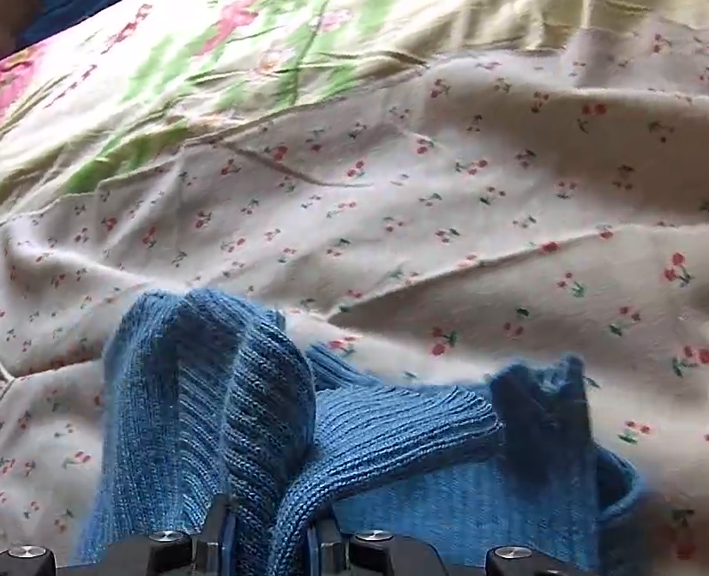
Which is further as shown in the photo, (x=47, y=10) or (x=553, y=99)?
(x=47, y=10)

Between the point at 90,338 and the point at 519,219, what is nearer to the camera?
the point at 519,219

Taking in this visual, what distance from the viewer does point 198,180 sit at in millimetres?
439

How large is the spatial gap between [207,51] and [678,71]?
0.49 meters

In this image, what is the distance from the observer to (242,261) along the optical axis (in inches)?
14.76

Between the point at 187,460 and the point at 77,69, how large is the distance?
892 millimetres

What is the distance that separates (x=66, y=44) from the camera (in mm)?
1006

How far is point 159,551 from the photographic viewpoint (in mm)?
86

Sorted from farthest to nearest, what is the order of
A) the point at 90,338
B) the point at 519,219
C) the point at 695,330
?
the point at 90,338 → the point at 519,219 → the point at 695,330

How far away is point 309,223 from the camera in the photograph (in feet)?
1.21

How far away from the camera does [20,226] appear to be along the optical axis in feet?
1.72

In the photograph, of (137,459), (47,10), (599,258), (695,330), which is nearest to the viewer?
(137,459)

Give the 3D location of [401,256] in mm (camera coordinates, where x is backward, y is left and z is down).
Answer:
(-319, -24, -16)

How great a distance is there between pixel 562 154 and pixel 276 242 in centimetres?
17.0

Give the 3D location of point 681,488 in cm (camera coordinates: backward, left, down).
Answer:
(-18.7, -11.1, 6.3)

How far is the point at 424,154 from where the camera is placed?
0.38 meters

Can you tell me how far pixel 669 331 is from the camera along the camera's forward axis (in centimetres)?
23.1

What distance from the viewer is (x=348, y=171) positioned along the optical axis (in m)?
0.40

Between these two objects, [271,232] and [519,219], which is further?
[271,232]

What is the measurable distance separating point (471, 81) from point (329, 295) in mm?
161

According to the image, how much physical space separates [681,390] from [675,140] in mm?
126

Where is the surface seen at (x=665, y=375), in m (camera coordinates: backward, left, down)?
(-0.223, -0.120, 0.030)

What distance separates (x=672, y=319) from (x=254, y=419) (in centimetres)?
18.3
